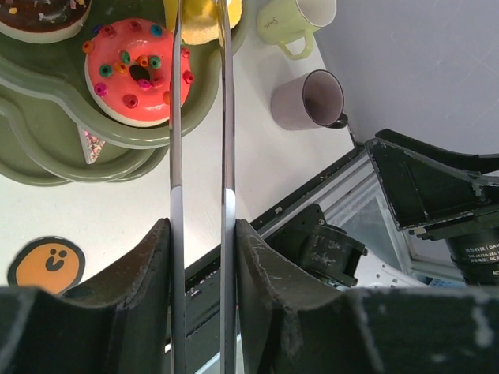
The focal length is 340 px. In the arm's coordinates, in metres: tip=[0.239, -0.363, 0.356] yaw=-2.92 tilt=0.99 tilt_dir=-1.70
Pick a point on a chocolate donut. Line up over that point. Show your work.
Chocolate donut: at (29, 9)
Going straight down, the gripper lands at: (85, 205)
Error right in the image ~ -0.069 m
Error up in the image ~ 0.116 m
Image right, in the arm's axes = (cos(yaw), sin(yaw)) = (cos(-2.92), sin(-2.92)) = (-0.976, -0.220)
Image up, in the arm's axes = (-sin(yaw), cos(yaw)) = (0.220, -0.976)
Move = error right * image right + error up * image up = -0.069 * (-0.976, -0.220) + 0.116 * (0.220, -0.976) = (0.093, -0.098) m
Target = tip + move = (0.239, -0.363) + (0.093, -0.098) = (0.332, -0.461) m
Distance to move = sqrt(0.093**2 + (-0.098)**2) = 0.135 m
Lined up to begin with (within 0.02 m)? 0.135 >= 0.02, so no
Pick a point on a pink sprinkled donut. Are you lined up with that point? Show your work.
Pink sprinkled donut: at (137, 72)
Going straight down, the gripper lands at: (85, 205)
Error right in the image ~ -0.008 m (measured in the arm's xy plane; from this camera angle, the point appears right of the landing spot)
Error up in the image ~ 0.090 m
Image right, in the arm's axes = (cos(yaw), sin(yaw)) = (cos(-2.92), sin(-2.92)) = (-0.976, -0.220)
Image up, in the arm's axes = (-sin(yaw), cos(yaw)) = (0.220, -0.976)
Move = error right * image right + error up * image up = -0.008 * (-0.976, -0.220) + 0.090 * (0.220, -0.976) = (0.028, -0.086) m
Target = tip + move = (0.239, -0.363) + (0.028, -0.086) = (0.267, -0.449) m
Distance to move = sqrt(0.028**2 + (-0.086)**2) = 0.090 m
Lined up (within 0.02 m)? 0.090 >= 0.02, so no
